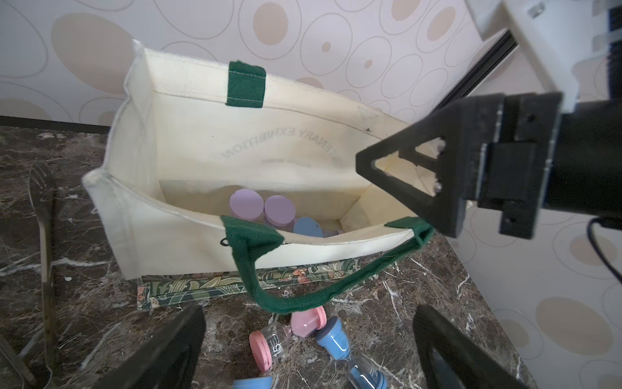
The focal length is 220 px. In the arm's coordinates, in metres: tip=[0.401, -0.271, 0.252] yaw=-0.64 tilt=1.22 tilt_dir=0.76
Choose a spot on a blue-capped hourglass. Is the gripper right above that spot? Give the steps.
Blue-capped hourglass: at (307, 225)
Where the gripper would land: (222, 366)
Gap right in the picture ≈ 0.065 m
Gap up in the picture ≈ 0.143 m
Picture right, in the arm's axes = (cos(yaw), sin(yaw)) = (cos(-0.64), sin(-0.64)) = (0.802, -0.597)
Picture up, in the arm's axes = (-sin(yaw), cos(yaw)) = (0.597, 0.802)
Move = gap right · picture right + gap up · picture up = 0.065 · (0.802, -0.597) + 0.143 · (0.597, 0.802) = (0.138, 0.076) m
New position = tip + move = (0.401, -0.271) + (0.138, 0.076) = (0.539, -0.195) m
Distance to move = √(0.138² + 0.076²) = 0.158 m
Lined up (within 0.02 m)? 0.158 ≥ 0.02, so no
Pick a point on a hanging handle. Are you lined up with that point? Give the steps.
Hanging handle: at (302, 303)
Where the gripper would land: (222, 366)
Gap right in the picture ≈ 0.065 m
Gap up in the picture ≈ 0.052 m
Picture right, in the arm's axes = (cos(yaw), sin(yaw)) = (cos(-0.64), sin(-0.64)) = (0.802, -0.597)
Picture up, in the arm's axes = (-sin(yaw), cos(yaw)) = (0.597, 0.802)
Move = gap right · picture right + gap up · picture up = 0.065 · (0.802, -0.597) + 0.052 · (0.597, 0.802) = (0.083, 0.003) m
New position = tip + move = (0.401, -0.271) + (0.083, 0.003) = (0.484, -0.268) m
Distance to move = √(0.083² + 0.003²) = 0.083 m
Lined up (within 0.02 m)? 0.083 ≥ 0.02, so no
